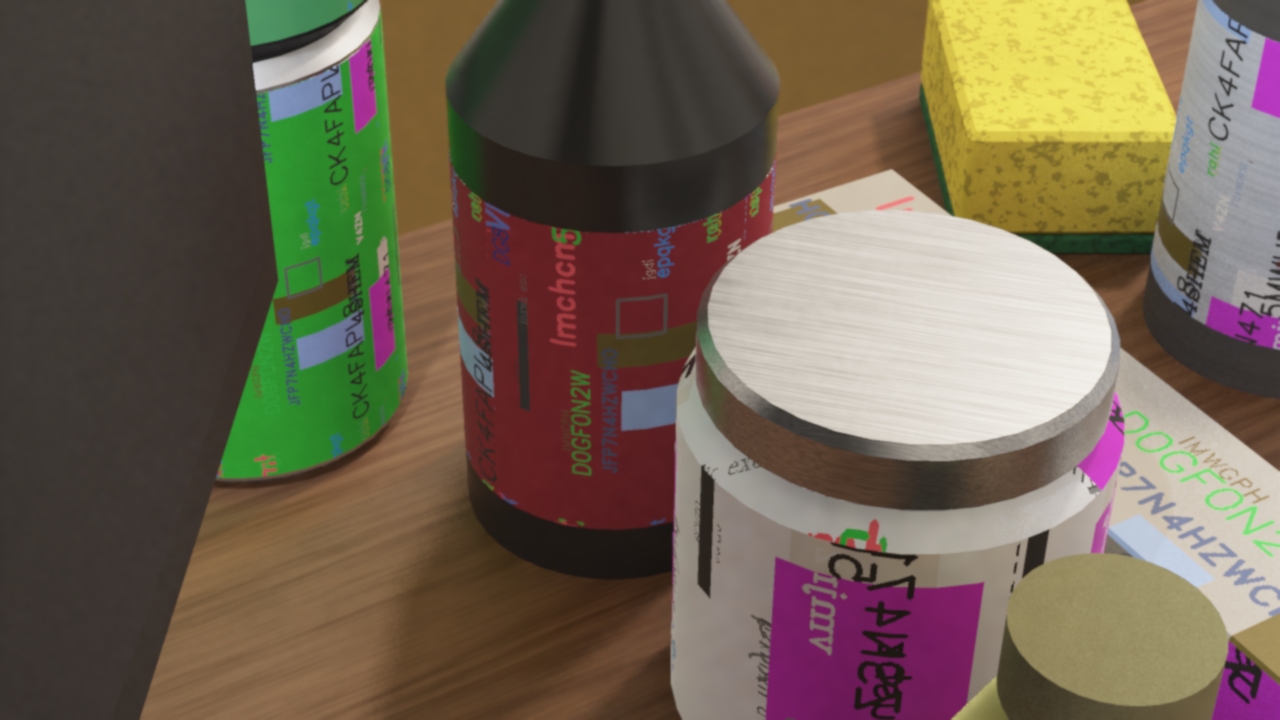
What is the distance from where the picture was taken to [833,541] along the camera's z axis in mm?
358

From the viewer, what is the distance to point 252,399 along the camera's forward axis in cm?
47.0

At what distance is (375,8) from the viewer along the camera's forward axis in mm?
453

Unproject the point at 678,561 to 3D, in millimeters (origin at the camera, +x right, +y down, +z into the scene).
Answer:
(7, 39, 403)

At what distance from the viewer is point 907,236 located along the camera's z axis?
39.9 centimetres

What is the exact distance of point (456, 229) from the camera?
436 mm

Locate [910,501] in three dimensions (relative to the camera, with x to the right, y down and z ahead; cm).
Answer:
(4.6, 2.4, 35.4)

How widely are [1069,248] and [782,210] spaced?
9.6cm

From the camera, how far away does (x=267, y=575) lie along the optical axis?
0.464 m

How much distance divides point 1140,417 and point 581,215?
135 millimetres

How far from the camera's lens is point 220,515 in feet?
1.574

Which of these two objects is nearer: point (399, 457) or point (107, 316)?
point (107, 316)

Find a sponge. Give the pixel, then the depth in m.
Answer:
(1047, 121), 0.552 m

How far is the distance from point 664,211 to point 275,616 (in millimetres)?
129

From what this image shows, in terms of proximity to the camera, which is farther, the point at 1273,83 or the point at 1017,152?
the point at 1017,152

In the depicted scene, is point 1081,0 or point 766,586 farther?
point 1081,0

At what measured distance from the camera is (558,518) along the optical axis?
45.5 cm

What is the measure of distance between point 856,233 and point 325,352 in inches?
5.34
